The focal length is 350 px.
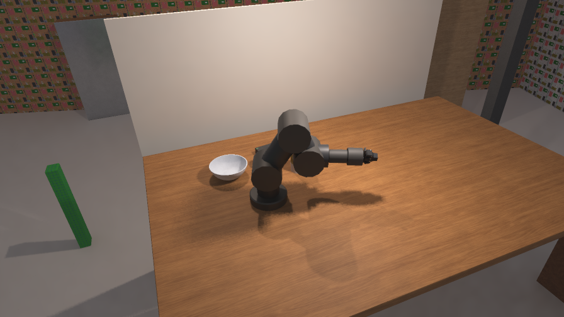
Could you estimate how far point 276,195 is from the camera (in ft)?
4.097

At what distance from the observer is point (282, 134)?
3.566 ft

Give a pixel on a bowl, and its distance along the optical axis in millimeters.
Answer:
(228, 166), 1468 millimeters

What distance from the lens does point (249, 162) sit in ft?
4.961

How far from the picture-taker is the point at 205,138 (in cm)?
178.4

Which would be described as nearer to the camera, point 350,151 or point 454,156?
point 350,151

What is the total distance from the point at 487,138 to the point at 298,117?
1041 mm

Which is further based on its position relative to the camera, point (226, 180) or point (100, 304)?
point (100, 304)

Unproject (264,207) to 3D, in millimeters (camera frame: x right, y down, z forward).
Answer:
(-63, 170, 1227)

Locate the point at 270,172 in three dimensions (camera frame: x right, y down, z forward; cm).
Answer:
(-3.9, 4.7, 116.3)

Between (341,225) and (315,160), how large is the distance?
23.2cm

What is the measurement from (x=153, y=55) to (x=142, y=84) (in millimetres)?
137

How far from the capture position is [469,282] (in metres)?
1.941

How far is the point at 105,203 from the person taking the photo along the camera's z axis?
262.7cm

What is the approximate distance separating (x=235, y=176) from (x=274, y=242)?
35.6cm

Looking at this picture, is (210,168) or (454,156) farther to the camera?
(454,156)

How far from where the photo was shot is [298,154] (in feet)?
3.780

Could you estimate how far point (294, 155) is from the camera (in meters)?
1.184
